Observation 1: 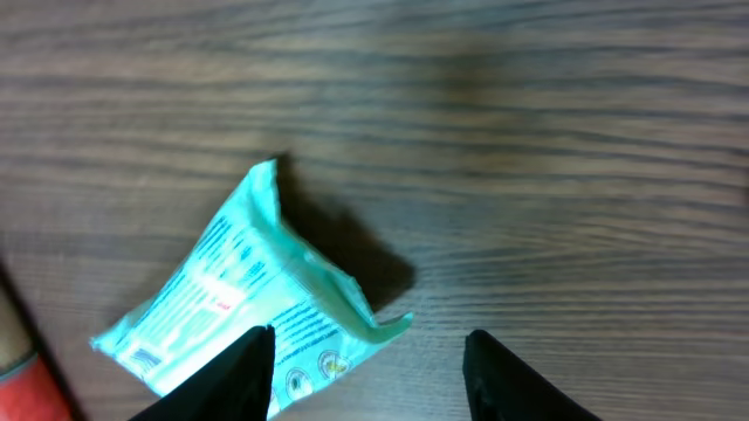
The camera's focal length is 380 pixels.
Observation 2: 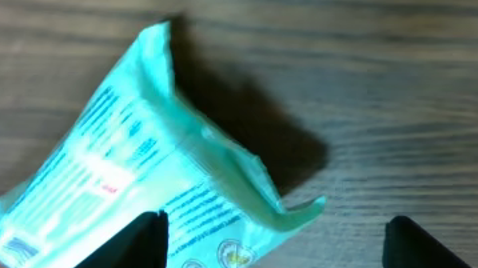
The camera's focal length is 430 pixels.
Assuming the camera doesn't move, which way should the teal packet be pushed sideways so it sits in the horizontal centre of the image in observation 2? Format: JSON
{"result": "right"}

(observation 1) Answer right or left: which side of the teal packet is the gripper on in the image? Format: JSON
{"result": "right"}

